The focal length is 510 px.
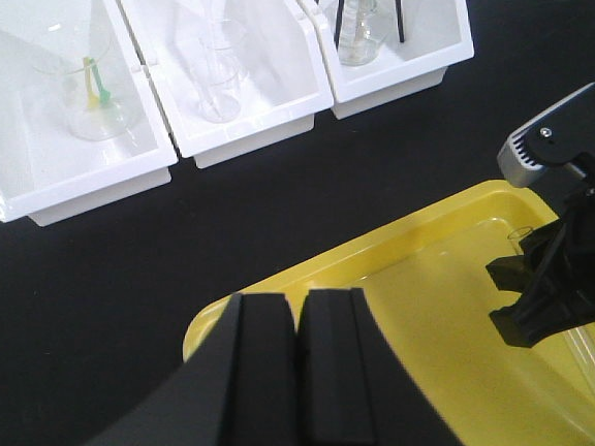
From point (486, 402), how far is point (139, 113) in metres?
0.384

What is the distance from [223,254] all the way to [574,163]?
29.9 cm

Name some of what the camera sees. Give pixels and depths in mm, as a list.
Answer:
- black table [99,284]: 453 mm
- yellow tray [410,315]: 427 mm

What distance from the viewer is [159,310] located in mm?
438

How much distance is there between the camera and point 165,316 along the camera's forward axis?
1.426 feet

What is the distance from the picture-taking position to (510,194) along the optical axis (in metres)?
0.452

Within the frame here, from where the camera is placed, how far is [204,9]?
1.931 feet

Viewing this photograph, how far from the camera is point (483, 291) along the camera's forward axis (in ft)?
1.430

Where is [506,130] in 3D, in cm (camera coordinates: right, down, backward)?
(21.8, -9.7, -53.1)

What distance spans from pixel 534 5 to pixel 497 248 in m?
0.366

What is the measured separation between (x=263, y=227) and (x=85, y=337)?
0.581ft

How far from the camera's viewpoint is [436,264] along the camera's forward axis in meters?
0.449

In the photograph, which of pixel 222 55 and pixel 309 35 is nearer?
pixel 309 35

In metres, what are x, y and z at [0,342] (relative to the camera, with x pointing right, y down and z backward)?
(-0.247, 0.099, -0.430)

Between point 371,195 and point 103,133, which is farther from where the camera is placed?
point 103,133

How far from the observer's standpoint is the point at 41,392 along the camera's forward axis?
40.7 centimetres

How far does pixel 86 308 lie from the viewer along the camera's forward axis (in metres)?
0.442

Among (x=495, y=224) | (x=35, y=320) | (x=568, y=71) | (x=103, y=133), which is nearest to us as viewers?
(x=35, y=320)
